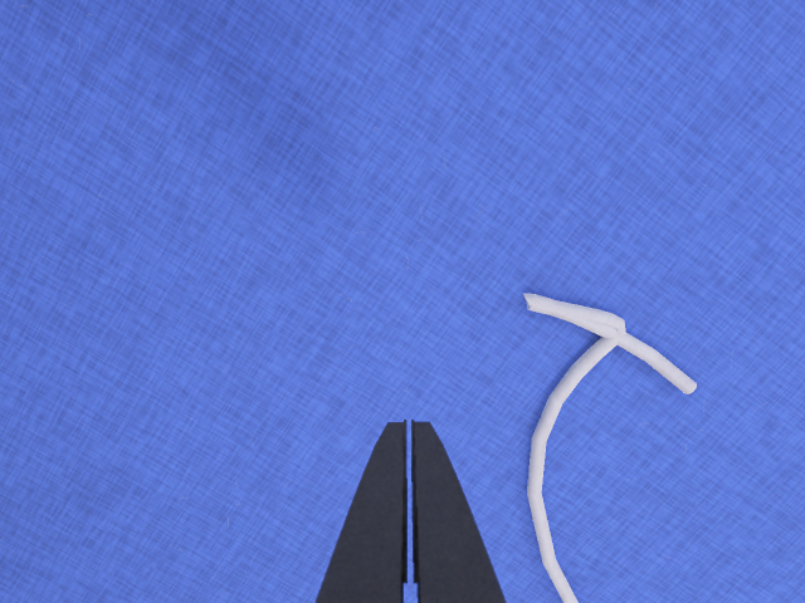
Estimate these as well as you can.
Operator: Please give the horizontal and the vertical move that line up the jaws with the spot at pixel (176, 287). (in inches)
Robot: 4 in left and 1 in up
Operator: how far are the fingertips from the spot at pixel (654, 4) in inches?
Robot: 7 in
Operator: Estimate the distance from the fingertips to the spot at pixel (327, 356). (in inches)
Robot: 4 in
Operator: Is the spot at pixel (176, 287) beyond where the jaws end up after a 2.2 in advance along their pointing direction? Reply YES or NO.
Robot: YES
